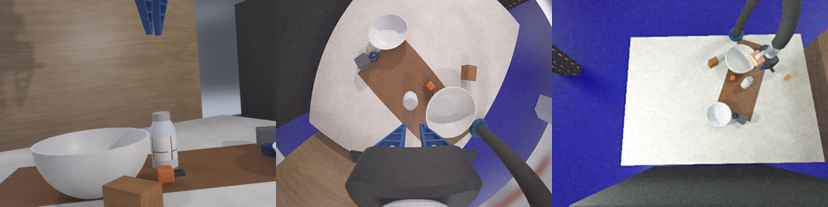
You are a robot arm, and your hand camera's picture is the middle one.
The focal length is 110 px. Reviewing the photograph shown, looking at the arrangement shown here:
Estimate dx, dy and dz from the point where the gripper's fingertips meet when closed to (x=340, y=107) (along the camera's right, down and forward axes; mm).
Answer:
(-299, -18, 217)

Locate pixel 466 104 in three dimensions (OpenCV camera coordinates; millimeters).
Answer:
(185, 3, 356)

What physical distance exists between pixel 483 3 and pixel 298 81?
932 millimetres

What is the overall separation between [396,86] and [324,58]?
0.34m

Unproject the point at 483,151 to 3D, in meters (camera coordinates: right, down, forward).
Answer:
(1.229, 0.849, 1.527)

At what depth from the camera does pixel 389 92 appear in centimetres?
37.2

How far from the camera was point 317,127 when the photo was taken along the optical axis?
0.40 meters

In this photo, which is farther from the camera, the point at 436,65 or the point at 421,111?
the point at 421,111

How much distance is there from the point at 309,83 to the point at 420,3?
25.33 inches

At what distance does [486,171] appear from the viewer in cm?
170.2

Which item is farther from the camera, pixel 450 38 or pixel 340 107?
pixel 340 107

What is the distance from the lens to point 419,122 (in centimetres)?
40.3

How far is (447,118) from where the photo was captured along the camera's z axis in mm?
396

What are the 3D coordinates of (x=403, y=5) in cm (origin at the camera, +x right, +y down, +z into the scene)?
(-3.7, -36.3, 28.8)

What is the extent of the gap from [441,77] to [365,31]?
0.33 metres

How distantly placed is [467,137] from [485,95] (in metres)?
0.20

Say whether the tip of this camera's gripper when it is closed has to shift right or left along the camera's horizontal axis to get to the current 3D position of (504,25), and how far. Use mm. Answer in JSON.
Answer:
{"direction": "right", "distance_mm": 437}

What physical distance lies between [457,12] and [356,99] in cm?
51.6

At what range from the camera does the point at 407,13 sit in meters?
0.30

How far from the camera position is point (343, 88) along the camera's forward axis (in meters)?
0.36

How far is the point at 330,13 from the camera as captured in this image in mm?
269

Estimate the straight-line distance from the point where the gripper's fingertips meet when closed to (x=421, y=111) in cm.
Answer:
23.3

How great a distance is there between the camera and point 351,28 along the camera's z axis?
11.86 inches

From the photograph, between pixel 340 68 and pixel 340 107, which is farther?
pixel 340 107
